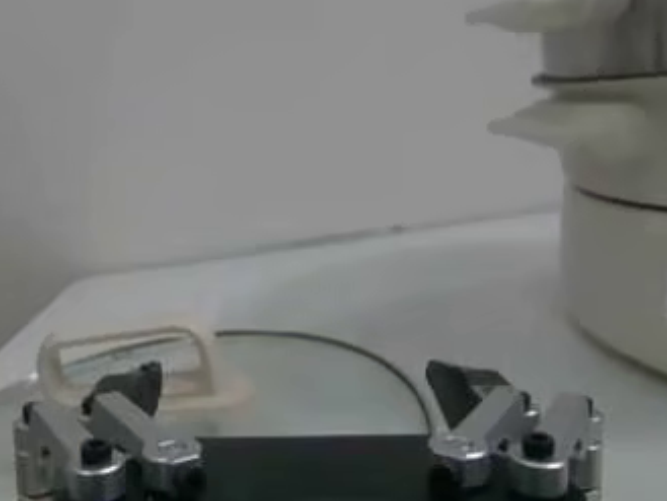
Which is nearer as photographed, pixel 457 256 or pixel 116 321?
pixel 116 321

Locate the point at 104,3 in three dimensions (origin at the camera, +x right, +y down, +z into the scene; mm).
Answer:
(-224, -242, 619)

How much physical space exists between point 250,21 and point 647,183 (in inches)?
17.08

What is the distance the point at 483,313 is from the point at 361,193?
0.258 metres

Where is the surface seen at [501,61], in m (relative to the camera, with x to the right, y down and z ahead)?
(0.161, -0.183, 0.657)

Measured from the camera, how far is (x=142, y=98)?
2.122ft

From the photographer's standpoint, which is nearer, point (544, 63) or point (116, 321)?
point (544, 63)

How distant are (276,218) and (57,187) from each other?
23.1cm

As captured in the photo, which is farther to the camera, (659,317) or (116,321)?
(116,321)

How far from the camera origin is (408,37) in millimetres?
646

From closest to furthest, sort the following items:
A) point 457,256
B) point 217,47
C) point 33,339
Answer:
1. point 33,339
2. point 457,256
3. point 217,47

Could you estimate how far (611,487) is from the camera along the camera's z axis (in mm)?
270

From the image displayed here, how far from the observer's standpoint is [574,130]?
1.015ft

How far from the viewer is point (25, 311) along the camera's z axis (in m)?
0.703

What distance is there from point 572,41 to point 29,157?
54.1 centimetres

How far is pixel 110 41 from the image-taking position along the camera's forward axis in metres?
0.630

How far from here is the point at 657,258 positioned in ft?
1.041

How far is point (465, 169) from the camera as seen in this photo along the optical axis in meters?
0.684

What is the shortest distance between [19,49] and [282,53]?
0.264m

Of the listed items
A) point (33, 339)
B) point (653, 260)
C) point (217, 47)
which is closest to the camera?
point (653, 260)

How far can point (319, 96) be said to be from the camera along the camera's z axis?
0.656 meters

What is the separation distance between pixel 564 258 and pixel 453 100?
0.978ft

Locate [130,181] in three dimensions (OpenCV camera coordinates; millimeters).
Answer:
(-211, -71, 669)
